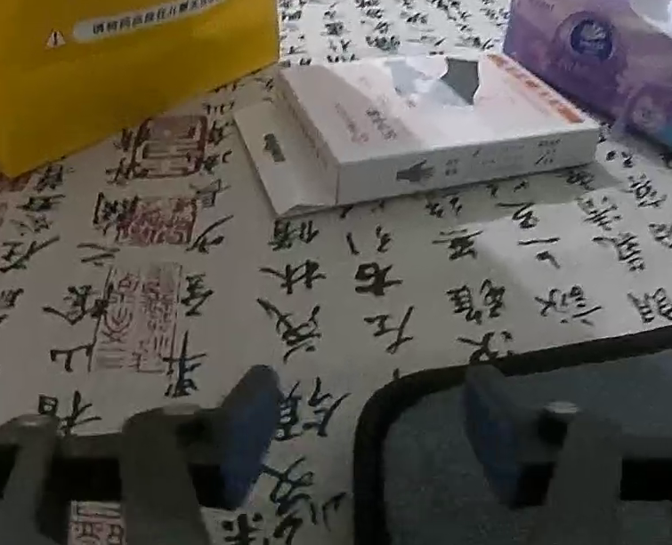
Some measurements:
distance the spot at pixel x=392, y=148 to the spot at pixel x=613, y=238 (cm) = 9.7
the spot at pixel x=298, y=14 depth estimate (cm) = 43.9
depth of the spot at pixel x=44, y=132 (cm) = 27.4
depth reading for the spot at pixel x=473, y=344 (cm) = 21.1
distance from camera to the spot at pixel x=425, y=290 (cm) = 23.2
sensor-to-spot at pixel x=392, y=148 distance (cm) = 26.0
